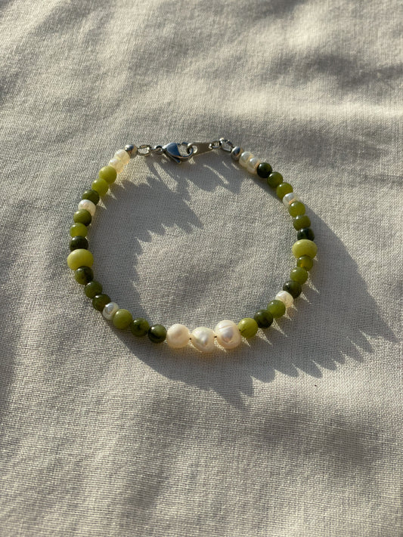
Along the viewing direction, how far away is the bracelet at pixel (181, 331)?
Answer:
The bracelet at pixel (181, 331) sits about 19.0 cm away.
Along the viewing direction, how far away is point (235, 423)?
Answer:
Point (235, 423) sits about 18.2 cm away.
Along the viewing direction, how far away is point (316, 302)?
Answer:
Point (316, 302) sits about 19.9 cm away.
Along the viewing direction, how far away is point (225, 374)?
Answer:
Point (225, 374) sits about 18.8 cm away.
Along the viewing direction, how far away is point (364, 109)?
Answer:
Point (364, 109) sits about 22.9 cm away.
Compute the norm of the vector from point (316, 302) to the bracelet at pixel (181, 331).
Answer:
Looks like 3.5 cm.
